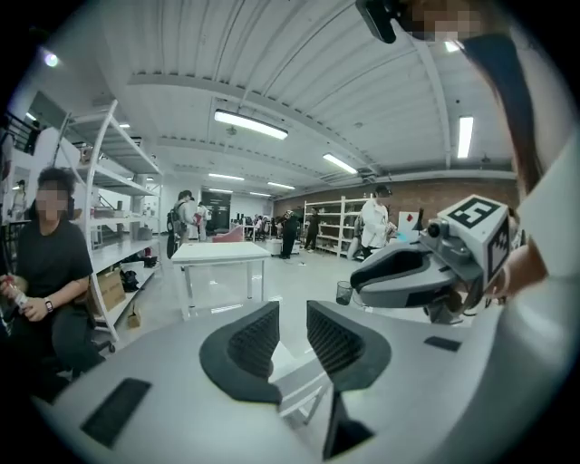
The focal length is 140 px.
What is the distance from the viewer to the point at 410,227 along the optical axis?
2639 mm

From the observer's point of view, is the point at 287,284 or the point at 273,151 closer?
the point at 287,284

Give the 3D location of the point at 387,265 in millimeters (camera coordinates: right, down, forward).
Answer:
(119, 40, 147)

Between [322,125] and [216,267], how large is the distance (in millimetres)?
3601

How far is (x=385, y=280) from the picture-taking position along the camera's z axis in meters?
0.110

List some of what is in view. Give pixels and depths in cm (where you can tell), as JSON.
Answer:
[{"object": "white table", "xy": [222, 255], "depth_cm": 104.3}, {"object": "white rail", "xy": [302, 400]}]

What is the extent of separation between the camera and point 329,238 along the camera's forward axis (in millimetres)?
5005

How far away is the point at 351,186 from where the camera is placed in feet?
14.820

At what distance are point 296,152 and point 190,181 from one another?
15.193ft

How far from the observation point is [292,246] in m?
4.014

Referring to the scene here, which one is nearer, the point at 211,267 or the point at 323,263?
the point at 211,267

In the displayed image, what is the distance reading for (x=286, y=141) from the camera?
2.854m

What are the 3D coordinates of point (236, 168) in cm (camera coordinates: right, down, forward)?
(-202.2, -236.6, 447.9)

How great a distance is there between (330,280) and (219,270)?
2230mm

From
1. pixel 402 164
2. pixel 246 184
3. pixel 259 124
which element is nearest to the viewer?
pixel 259 124

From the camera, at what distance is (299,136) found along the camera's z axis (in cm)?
259.9

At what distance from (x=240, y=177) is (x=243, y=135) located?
2186 millimetres

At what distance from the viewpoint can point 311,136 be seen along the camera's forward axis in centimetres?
248.2
